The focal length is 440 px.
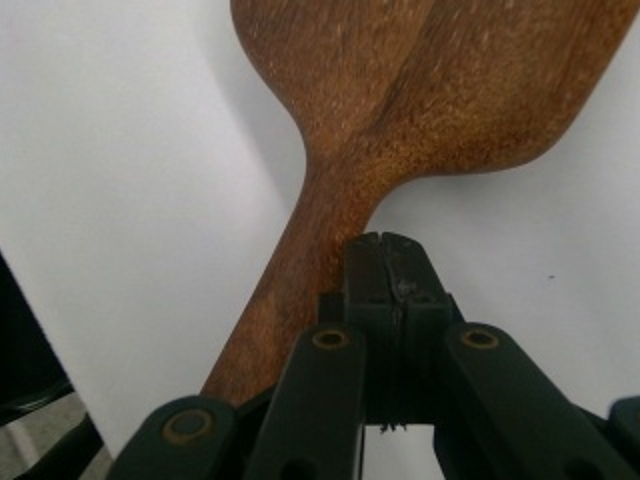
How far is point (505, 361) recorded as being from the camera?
0.199 ft

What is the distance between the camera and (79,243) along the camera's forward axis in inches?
5.37

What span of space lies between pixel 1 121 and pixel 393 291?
132 mm

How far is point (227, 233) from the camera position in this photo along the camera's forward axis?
0.130 metres

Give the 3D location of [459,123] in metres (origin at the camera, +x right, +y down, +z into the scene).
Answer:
(0.028, -0.024, 0.086)

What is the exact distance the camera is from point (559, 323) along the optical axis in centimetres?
12.0

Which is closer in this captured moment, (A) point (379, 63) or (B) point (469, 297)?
(A) point (379, 63)

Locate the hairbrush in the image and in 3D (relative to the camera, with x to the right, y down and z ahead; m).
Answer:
[419, 101], at (0.019, -0.026, 0.082)

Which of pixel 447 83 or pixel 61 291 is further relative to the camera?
pixel 61 291

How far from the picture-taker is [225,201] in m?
0.129

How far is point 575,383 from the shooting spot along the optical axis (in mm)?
121

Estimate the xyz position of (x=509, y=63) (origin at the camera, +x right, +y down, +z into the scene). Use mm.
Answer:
(37, -35, 83)

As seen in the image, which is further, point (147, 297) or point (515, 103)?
point (147, 297)

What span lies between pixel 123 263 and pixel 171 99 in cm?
5.1

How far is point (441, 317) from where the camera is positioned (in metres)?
0.072

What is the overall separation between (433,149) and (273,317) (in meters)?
0.050

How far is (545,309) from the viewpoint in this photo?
0.395 ft

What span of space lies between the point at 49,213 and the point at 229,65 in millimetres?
71
